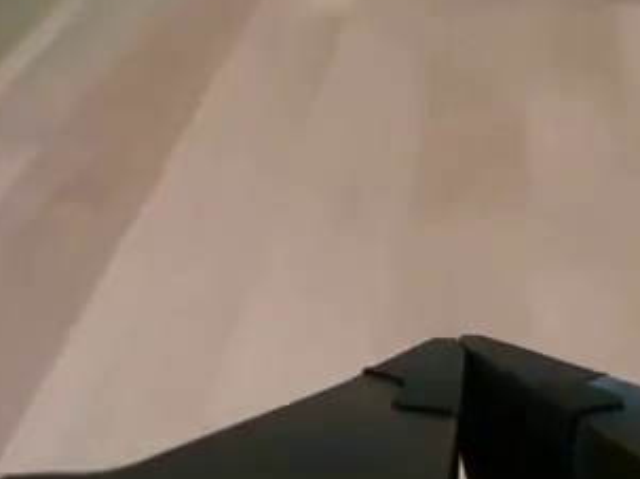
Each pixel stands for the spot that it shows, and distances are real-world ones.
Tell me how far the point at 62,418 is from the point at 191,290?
0.06 m

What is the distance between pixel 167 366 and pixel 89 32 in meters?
0.20

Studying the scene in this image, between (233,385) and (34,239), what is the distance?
9.2 cm

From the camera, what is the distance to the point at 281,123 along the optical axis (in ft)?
0.95

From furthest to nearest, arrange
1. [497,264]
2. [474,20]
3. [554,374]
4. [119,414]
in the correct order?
[474,20], [497,264], [119,414], [554,374]

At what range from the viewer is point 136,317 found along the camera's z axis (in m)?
0.22

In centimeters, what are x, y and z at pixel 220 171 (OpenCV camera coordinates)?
(-3.7, -2.6, 27.0)

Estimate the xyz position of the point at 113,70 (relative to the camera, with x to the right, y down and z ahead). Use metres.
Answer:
(-0.090, -0.075, 0.315)

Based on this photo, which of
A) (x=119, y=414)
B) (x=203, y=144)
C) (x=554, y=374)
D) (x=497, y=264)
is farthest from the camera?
(x=203, y=144)

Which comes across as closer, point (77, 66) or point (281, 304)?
point (281, 304)

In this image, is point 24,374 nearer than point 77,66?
Yes

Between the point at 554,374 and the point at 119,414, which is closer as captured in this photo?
the point at 554,374

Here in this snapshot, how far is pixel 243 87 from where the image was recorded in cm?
30.8

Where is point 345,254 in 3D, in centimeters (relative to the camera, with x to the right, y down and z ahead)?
(0.9, 0.5, 24.0)

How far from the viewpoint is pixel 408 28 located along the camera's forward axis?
345 mm

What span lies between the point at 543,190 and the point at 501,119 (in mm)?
47

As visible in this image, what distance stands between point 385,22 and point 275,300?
18.7 centimetres

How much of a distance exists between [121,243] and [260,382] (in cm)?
7.5

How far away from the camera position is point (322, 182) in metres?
0.27

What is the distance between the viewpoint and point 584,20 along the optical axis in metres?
0.36

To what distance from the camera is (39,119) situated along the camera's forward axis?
291 mm

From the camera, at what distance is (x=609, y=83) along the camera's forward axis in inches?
12.46

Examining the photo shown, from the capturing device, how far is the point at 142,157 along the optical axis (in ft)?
0.90
